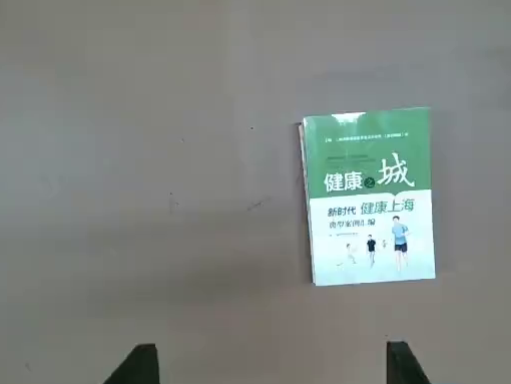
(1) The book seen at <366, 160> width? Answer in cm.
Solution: 17.4 cm
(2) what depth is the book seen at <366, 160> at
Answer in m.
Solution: 0.537 m
